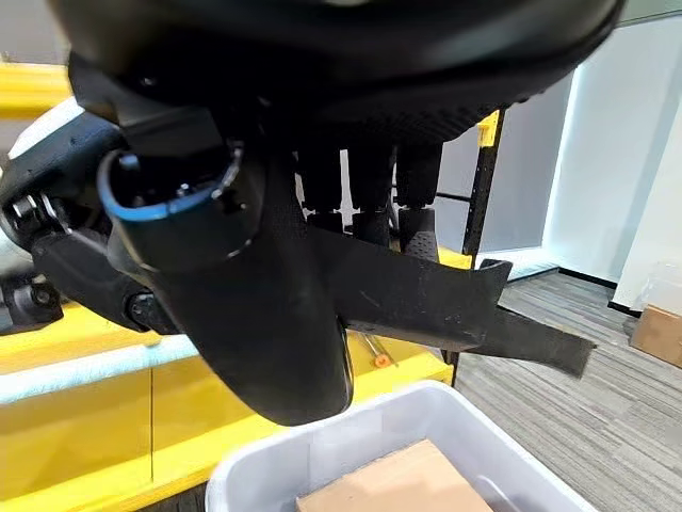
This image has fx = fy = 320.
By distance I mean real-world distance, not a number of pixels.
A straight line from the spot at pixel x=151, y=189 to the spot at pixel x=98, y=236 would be 15.4 centimeters long.
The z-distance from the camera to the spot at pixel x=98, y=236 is 17.2 centimeters.
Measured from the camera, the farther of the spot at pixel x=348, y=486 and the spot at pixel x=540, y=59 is the spot at pixel x=348, y=486.
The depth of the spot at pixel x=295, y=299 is 6.2 centimeters.
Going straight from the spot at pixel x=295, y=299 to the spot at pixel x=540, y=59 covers 5.5 centimeters.
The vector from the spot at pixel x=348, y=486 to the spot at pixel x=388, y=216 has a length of 50.1 centimeters.
